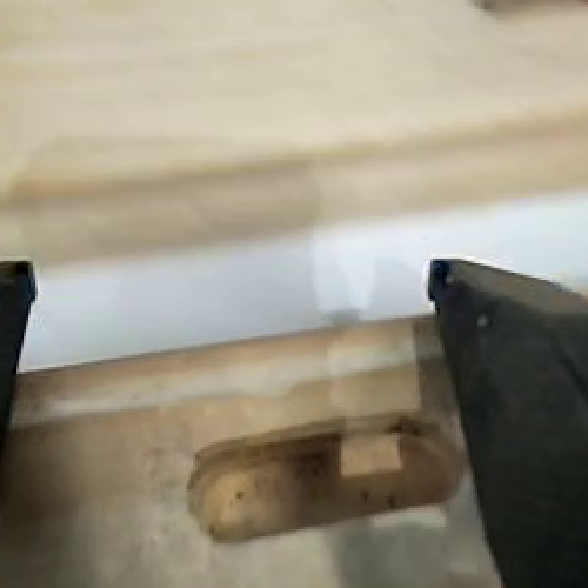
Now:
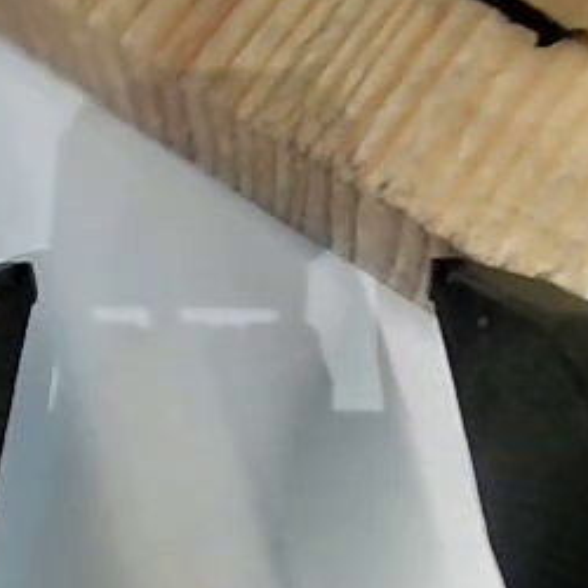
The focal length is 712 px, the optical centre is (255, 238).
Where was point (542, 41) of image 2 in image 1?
moved
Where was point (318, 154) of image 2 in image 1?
moved
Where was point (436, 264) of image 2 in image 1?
on the gripper
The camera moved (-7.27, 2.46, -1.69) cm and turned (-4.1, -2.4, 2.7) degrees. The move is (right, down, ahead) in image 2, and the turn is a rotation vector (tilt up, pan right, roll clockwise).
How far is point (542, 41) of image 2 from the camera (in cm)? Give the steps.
Match in image 1: it moved, so can't triangulate
Estimated depth ≈ 10.5 cm
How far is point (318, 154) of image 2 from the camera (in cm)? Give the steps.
Match in image 1: it moved, so can't triangulate
Estimated depth ≈ 9.9 cm
